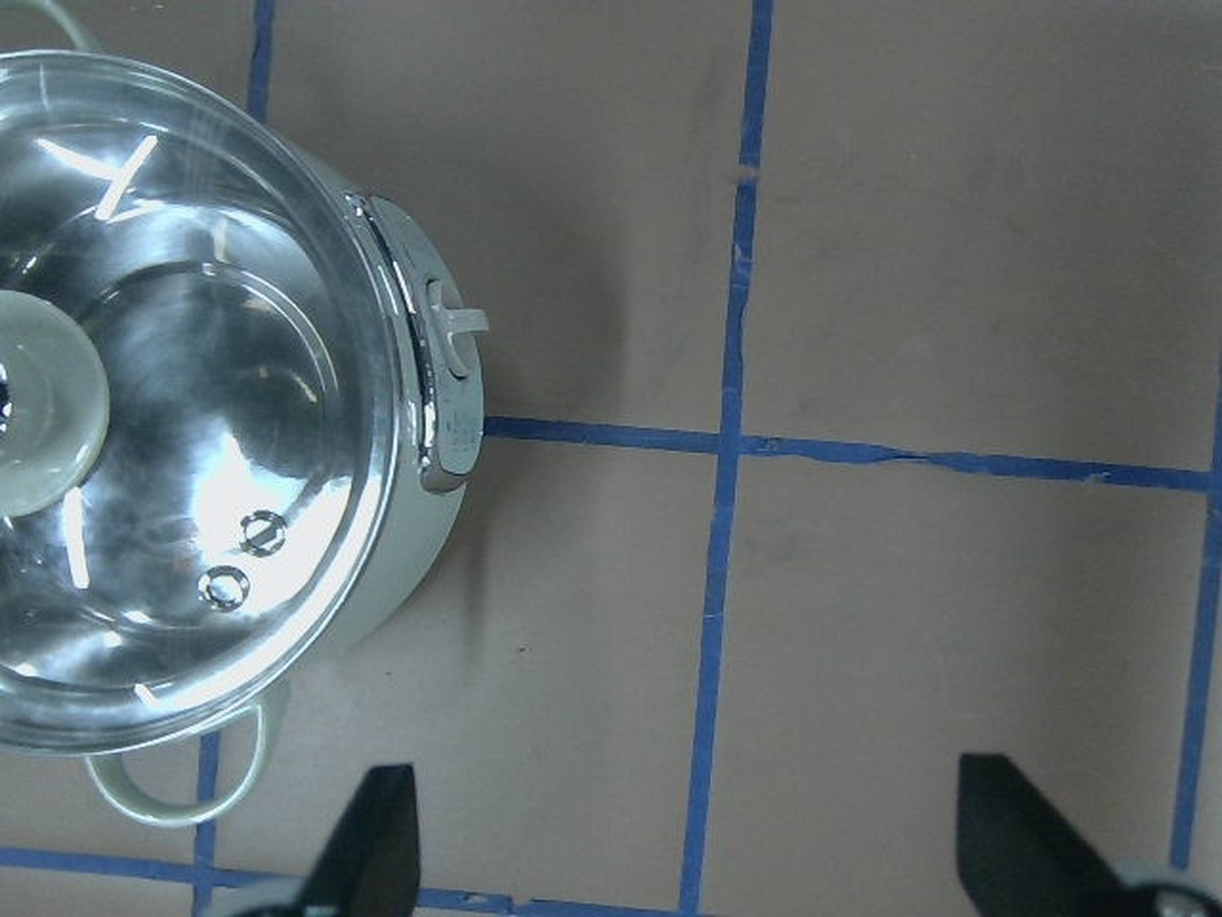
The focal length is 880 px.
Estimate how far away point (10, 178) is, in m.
0.333
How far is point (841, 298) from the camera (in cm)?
42.6
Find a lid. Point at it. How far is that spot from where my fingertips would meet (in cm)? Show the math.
Where the fingertips would meet: at (682, 784), depth ≈ 16.0 cm
Lid: at (180, 572), depth ≈ 38.4 cm
Forward = object depth - fingertip depth = 38.4 - 16.0 = 22.4 cm
Right of the fingertips ≈ -20.4 cm
Down from the fingertips ≈ -0.8 cm
Total distance = √(forward² + right² + down²) = √(22.4² + (-20.4)² + (-0.8)²) = 30.3 cm
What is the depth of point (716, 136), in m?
0.425
